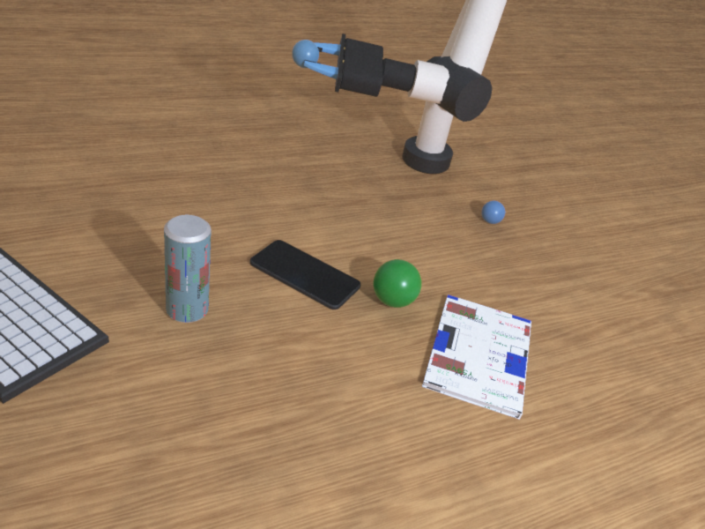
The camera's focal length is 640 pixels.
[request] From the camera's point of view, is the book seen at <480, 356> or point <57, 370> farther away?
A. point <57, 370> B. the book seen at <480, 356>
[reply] B
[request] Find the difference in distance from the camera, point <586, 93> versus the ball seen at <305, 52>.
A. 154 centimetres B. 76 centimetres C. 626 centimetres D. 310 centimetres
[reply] B
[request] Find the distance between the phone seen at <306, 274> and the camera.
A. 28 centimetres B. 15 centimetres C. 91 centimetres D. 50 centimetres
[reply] C
